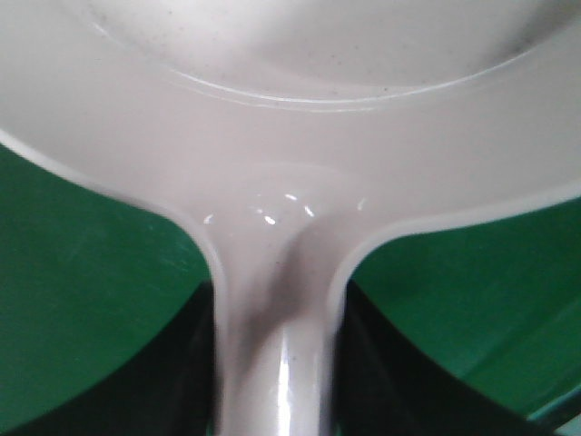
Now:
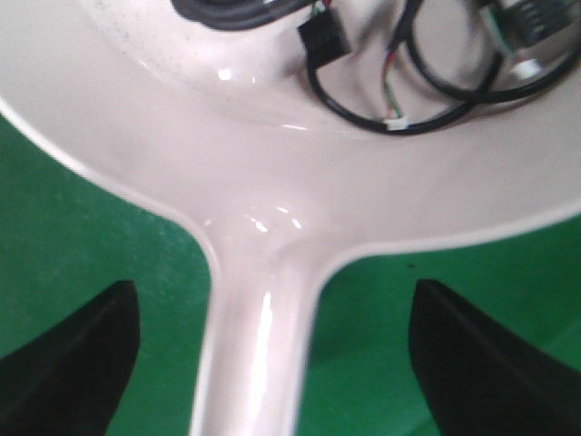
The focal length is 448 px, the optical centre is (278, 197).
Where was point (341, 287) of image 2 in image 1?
hidden
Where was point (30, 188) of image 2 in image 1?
[33, 172]
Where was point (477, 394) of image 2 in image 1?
on the gripper
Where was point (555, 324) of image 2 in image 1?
out of view
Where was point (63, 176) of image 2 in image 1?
hidden
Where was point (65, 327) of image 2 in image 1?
on the gripper
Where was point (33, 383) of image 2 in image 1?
on the gripper
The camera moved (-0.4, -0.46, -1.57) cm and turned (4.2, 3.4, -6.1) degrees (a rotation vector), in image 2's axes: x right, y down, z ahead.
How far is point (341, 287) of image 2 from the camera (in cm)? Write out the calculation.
Match in image 1: hidden, so can't triangulate
Depth ≈ 20.1 cm
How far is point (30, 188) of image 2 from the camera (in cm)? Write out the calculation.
Match in image 1: (33, 172)
Lens distortion: small
Corrected for the turn = (33, 172) rotated by (-4.2, -3.4, 6.1) degrees = (1, 176)
Disparity in x = 1 − 30 = -29 px
Pixels from centre = 1 − 278 = -277 px
Depth = (focal length × move right − pixels from centre × move ahead) / disparity = (448 × (-0.4) − (-277) × (-1.57)) / (-29) = (-179.2 − 434.89) / (-29) = -614.09 / (-29) = 21.2 cm
